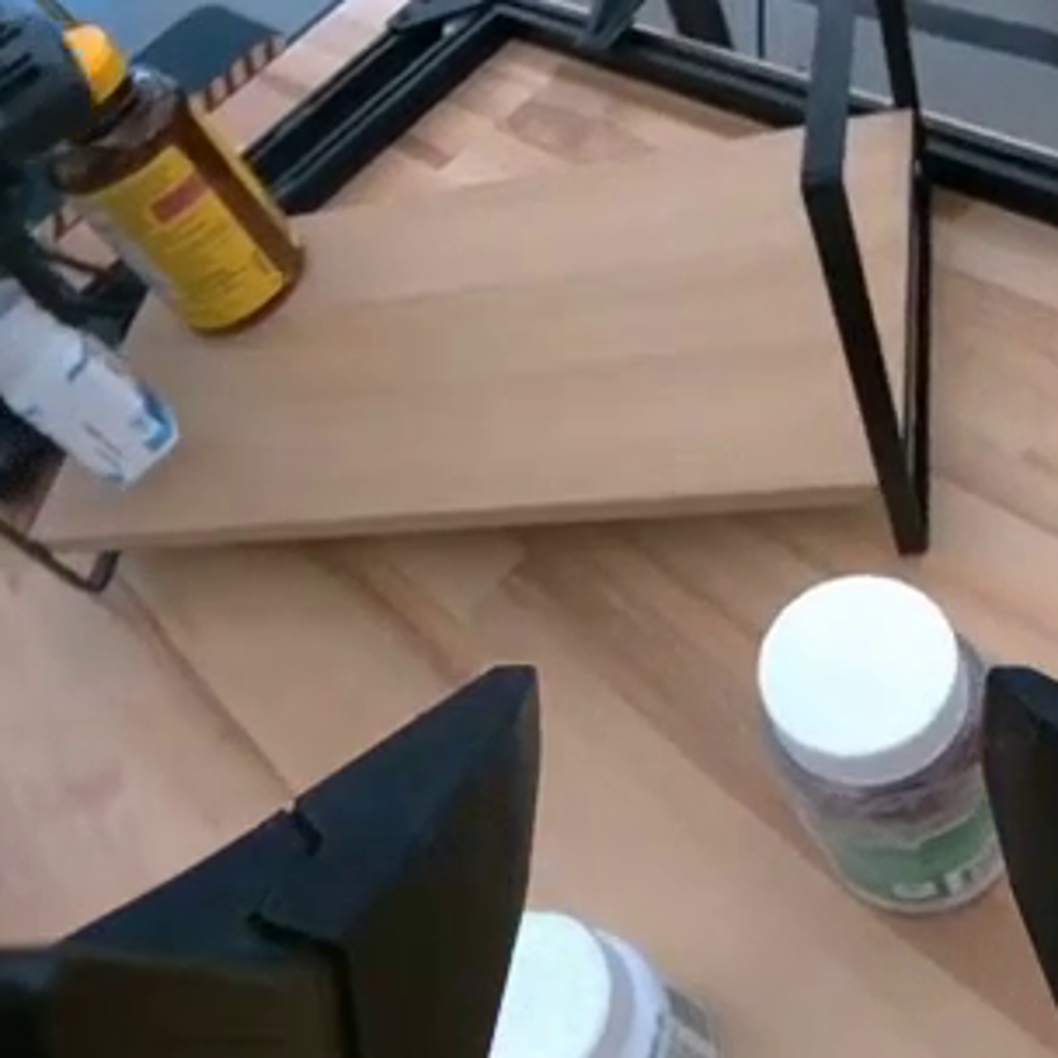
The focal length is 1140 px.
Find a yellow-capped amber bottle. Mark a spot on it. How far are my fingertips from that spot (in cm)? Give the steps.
Where the fingertips would meet: at (777, 708), depth ≈ 10.9 cm
Yellow-capped amber bottle: at (154, 175), depth ≈ 48.6 cm
Ahead = object depth - fingertip depth = 48.6 - 10.9 = 37.7 cm
Right of the fingertips ≈ -23.1 cm
Down from the fingertips ≈ -16.5 cm
Distance = √(ahead² + right² + down²) = √(37.7² + (-23.1)² + (-16.5)²) = 47.2 cm
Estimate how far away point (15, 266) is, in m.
0.43
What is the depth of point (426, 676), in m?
0.46
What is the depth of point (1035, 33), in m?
1.88
